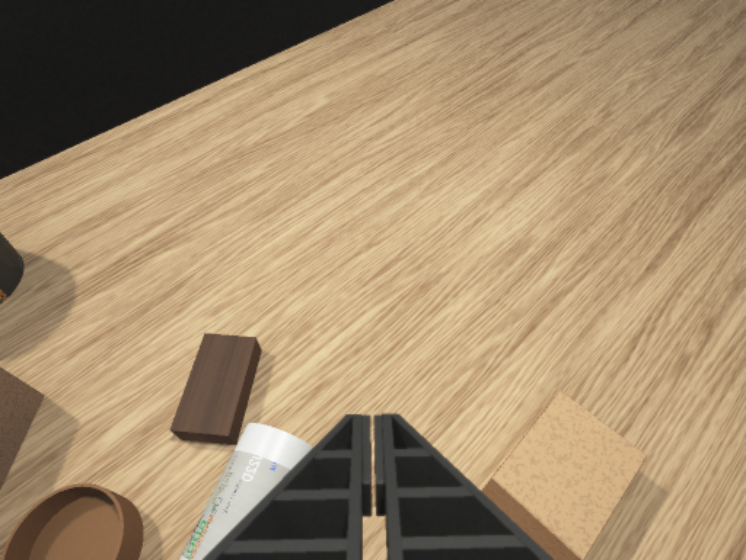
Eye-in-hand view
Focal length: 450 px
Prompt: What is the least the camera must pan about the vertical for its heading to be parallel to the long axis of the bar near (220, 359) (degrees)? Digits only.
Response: 6

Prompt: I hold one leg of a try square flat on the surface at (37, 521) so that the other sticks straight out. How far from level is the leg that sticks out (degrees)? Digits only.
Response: 1

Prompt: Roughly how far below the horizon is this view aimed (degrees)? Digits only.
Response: 54

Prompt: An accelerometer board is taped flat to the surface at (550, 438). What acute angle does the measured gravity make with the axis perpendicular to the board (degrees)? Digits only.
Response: 0

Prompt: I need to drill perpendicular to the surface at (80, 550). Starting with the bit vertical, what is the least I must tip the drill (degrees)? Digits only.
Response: 0

